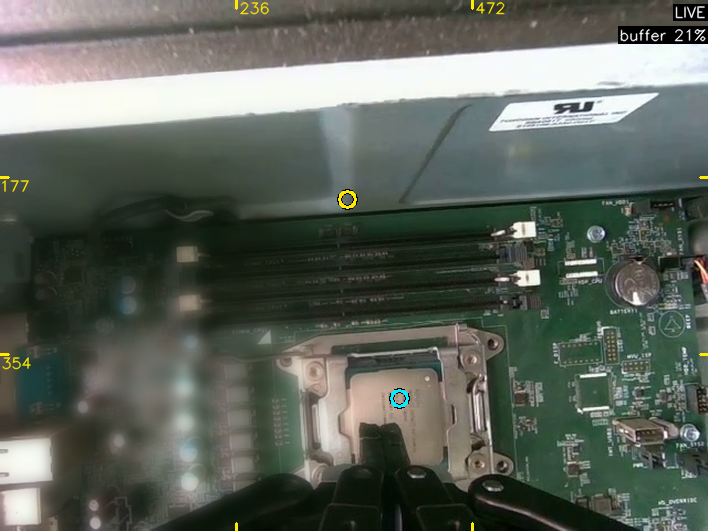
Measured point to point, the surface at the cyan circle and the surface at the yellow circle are 0.09 meters apart.
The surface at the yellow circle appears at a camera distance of 0.17 meters.
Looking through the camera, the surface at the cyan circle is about 0.19 meters away.
